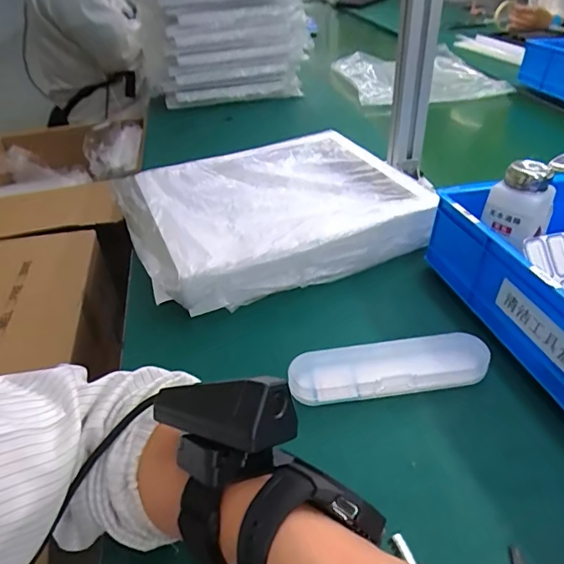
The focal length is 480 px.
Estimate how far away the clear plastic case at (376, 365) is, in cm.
42.2
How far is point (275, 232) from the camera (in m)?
0.595
